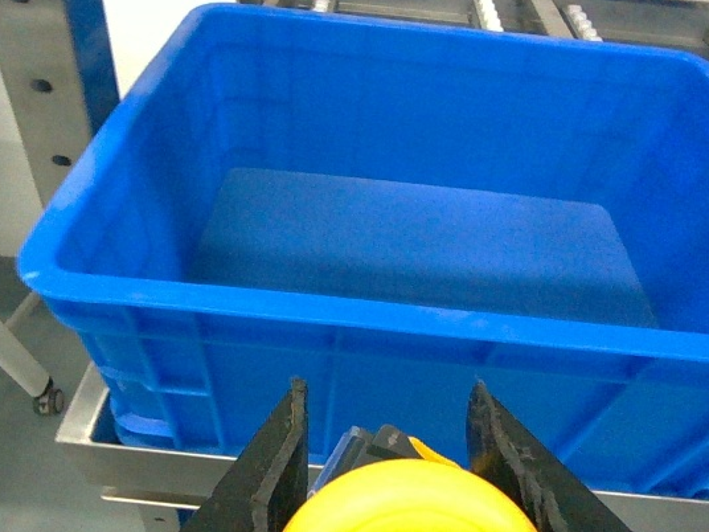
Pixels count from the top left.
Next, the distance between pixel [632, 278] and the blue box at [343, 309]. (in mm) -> 376 mm
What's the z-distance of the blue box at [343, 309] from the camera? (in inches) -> The blue box at [343, 309] sits about 8.7 in away.
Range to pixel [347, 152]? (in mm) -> Somewhere near 527 mm.
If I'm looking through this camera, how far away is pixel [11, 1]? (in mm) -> It's about 295 mm away.
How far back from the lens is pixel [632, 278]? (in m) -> It's about 0.494 m away.
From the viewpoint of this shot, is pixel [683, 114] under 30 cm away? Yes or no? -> no
